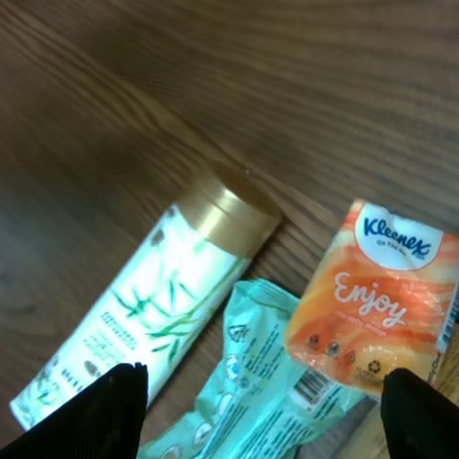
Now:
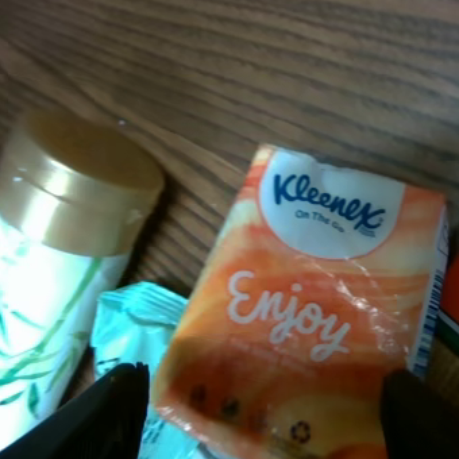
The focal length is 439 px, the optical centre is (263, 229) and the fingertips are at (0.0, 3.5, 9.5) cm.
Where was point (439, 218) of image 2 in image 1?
out of view
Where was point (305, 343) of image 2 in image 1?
[380, 316]
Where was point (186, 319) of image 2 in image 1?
[307, 297]
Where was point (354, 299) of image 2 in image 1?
[410, 294]
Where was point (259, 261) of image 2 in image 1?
[353, 267]
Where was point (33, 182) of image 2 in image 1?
[214, 204]
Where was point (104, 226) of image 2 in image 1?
[247, 237]
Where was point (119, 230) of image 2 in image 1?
[254, 241]
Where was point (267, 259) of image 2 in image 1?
[358, 267]
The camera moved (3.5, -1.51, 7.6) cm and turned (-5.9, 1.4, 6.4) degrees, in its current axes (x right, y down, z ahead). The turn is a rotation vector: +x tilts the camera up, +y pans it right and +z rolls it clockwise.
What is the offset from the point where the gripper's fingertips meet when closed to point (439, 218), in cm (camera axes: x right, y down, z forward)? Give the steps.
Match in image 1: out of view, so can't triangulate
Depth by eye ~ 10.7 cm
Right of the camera = (x - centre x) * depth / focal length = (439 - 263) * 10.7 / 439 = 4.3 cm
Down from the camera = (y - centre y) * depth / focal length = (218 - 229) * 10.7 / 439 = -0.3 cm
Offset = (right, down, depth) - fingertips = (4.3, -0.3, 10.7) - (0.0, 3.5, 9.5) = (4.3, -3.8, 1.2) cm
Between the fingers? no
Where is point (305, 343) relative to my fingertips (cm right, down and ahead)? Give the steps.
Match in image 1: (380, 316)
Lens distortion: small
Without the rotation = (380, 316) rotated by (5.9, -1.4, -6.4) degrees = (373, 257)
Parallax in y = 257 - 343 = -86 px
Pixels from centre = 257 - 229 = 28 px
Depth = (focal length * move down - pixels from centre * move ahead) / parallax = (439 * (-1.51) - 28 * 7.6) / (-86) = (-662.89 - 212.8) / (-86) = -875.69 / (-86) = 10.2 cm
Right of the camera = (x - centre x) * depth / focal length = (305 - 263) * 10.2 / 439 = 1.0 cm
Down from the camera = (y - centre y) * depth / focal length = (343 - 229) * 10.2 / 439 = 2.6 cm
Offset = (right, down, depth) - fingertips = (1.0, 2.6, 10.2) - (0.0, 3.5, 9.5) = (1.0, -0.9, 0.7) cm
Between the fingers? maybe
